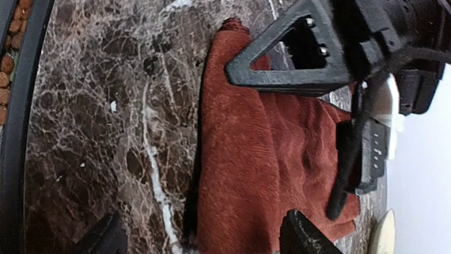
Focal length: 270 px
The estimated depth of the towel at pixel x=270, y=158 from the camera is 13.8 cm.
The towel at pixel x=270, y=158 lies to the gripper's right.
